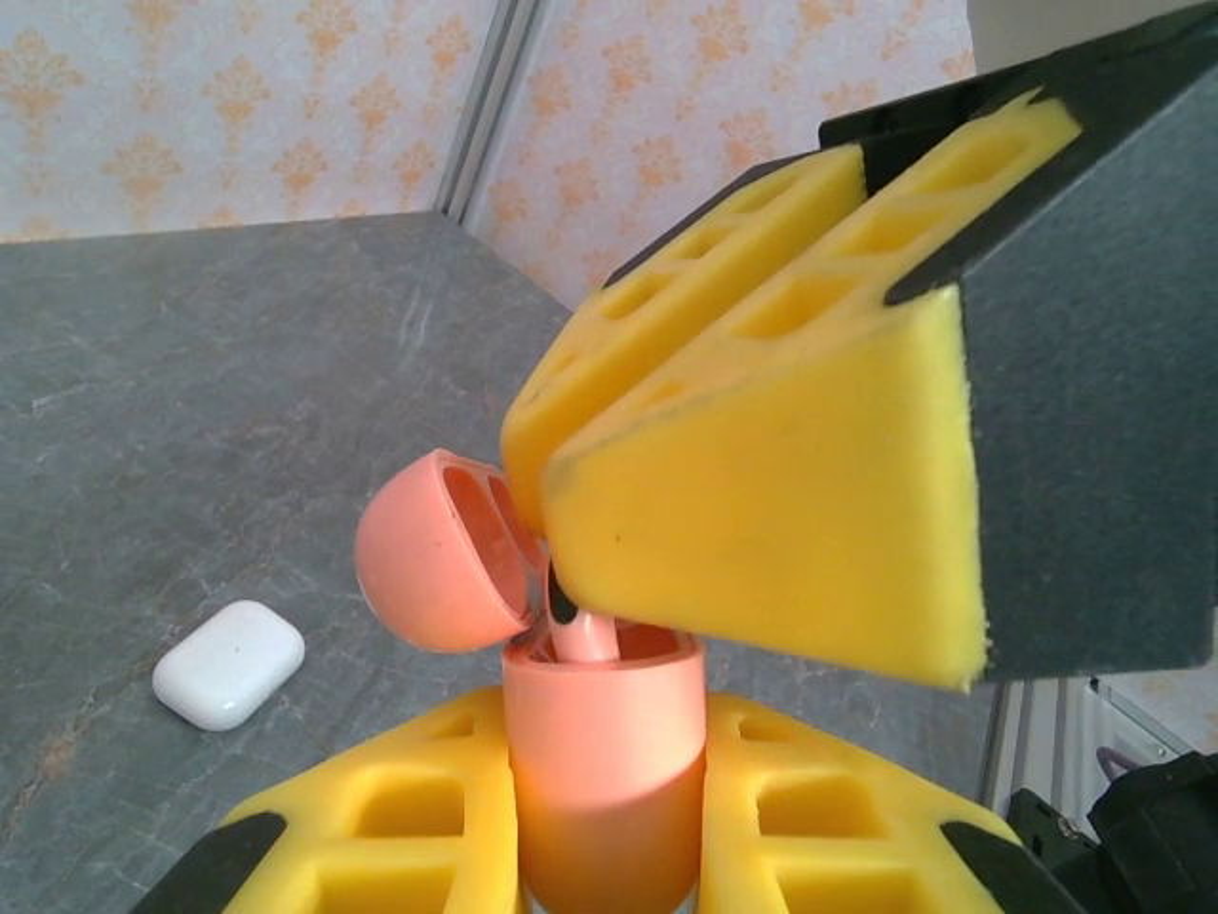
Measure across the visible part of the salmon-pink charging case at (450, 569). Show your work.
Actual size ≈ 2.0 cm
Endpoints: (398, 472), (491, 644)
Apparent size = √((491 - 398)² + (644 - 472)²) = 196 px
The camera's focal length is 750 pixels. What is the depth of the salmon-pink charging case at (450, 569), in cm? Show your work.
Depth = focal length · actual size / apparent size = 750 · 2.0 / 196 = 7.7 cm
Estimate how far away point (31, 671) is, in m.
0.306
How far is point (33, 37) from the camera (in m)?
0.457
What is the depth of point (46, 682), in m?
0.305
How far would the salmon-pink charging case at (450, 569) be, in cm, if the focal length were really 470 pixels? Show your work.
Depth = focal length · actual size / apparent size = 470 · 2.0 / 196 = 4.8 cm
